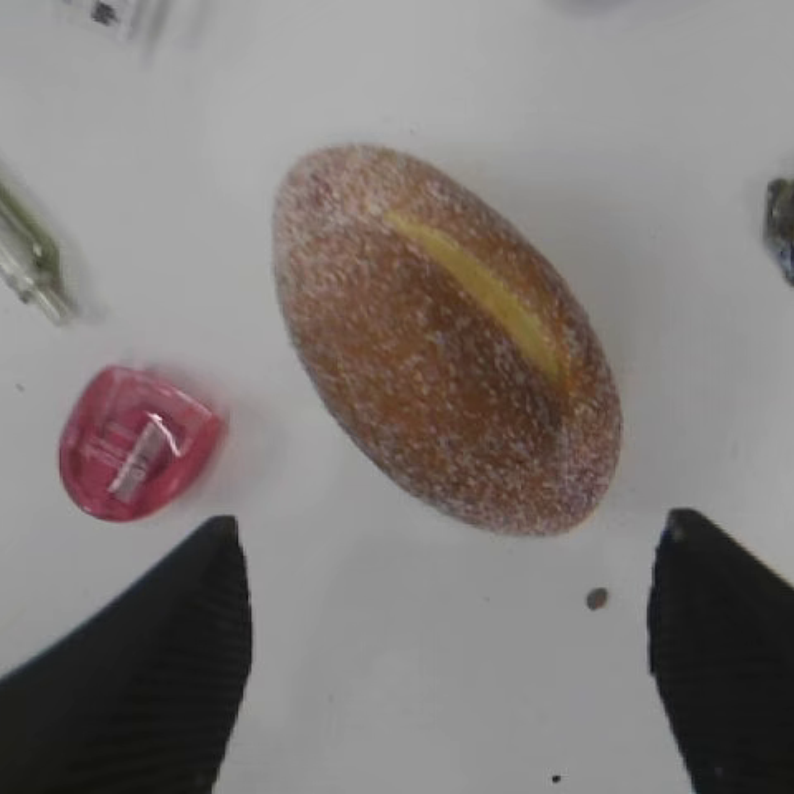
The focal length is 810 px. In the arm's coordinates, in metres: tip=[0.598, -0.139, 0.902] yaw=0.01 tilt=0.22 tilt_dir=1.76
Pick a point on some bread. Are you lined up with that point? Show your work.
Bread: at (442, 339)
Going straight down, the gripper lands at: (450, 431)
Error right in the image ≈ -0.002 m
Error up in the image ≈ 0.020 m
Image right, in the arm's axes = (cos(yaw), sin(yaw)) = (cos(0.01), sin(0.01)) = (1.000, 0.010)
Image up, in the arm's axes = (-sin(yaw), cos(yaw)) = (-0.010, 1.000)
Move = error right × image right + error up × image up = -0.002 × (1.000, 0.010) + 0.020 × (-0.010, 1.000) = (-0.002, 0.020) m
New position = tip + move = (0.598, -0.139) + (-0.002, 0.020) = (0.596, -0.119) m
Distance to move = √((-0.002)² + 0.020²) = 0.02010 m
Lined up (within 0.02 m)? 0.02010 ≥ 0.02, so no
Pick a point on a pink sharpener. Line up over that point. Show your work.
Pink sharpener: at (136, 444)
Going straight down, the gripper lands at: (450, 431)
Error right in the image ≈ -0.086 m
Error up in the image ≈ -0.017 m
Image right, in the arm's axes = (cos(yaw), sin(yaw)) = (cos(0.01), sin(0.01)) = (1.000, 0.010)
Image up, in the arm's axes = (-sin(yaw), cos(yaw)) = (-0.010, 1.000)
Move = error right × image right + error up × image up = -0.086 × (1.000, 0.010) + (-0.017) × (-0.010, 1.000) = (-0.086, -0.018) m
New position = tip + move = (0.598, -0.139) + (-0.086, -0.018) = (0.512, -0.157) m
Distance to move = √((-0.086)² + (-0.018)²) = 0.088 m
Lined up before moving (within 0.02 m)? 0.088 ≥ 0.02, so no
